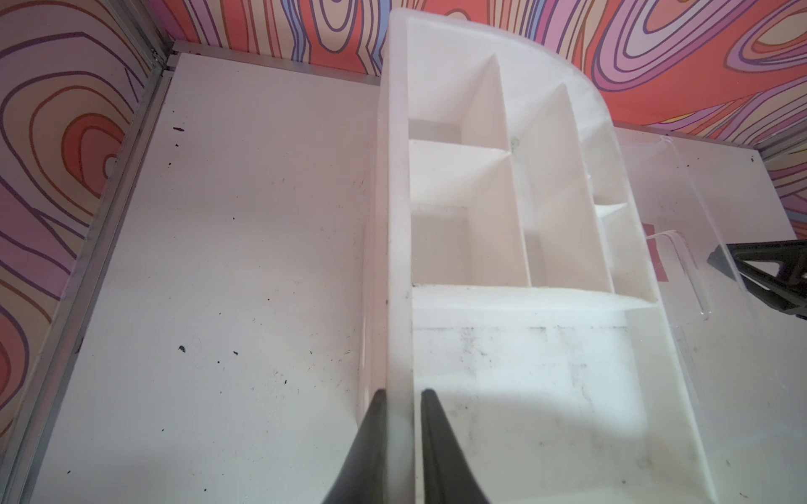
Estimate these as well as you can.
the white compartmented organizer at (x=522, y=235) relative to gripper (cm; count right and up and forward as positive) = (+6, +3, +7)
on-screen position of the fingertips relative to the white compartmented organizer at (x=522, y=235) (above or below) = below
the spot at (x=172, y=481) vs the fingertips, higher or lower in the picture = lower
